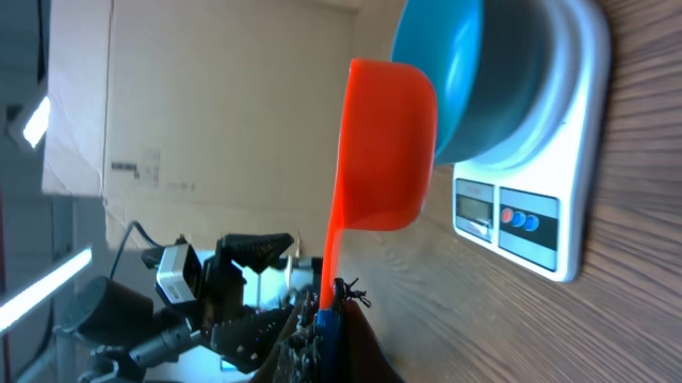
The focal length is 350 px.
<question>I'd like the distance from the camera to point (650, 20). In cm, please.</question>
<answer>I'd say 21.0 centimeters.</answer>
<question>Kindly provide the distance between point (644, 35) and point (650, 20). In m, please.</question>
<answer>I get 0.008 meters.</answer>
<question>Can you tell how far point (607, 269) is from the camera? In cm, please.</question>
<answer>Maybe 22.5 centimeters.</answer>
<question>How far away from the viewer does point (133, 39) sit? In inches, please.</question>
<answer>Around 35.2 inches.</answer>
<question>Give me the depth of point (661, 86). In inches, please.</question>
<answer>Roughly 7.9 inches.</answer>
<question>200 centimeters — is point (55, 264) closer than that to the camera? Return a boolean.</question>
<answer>False</answer>
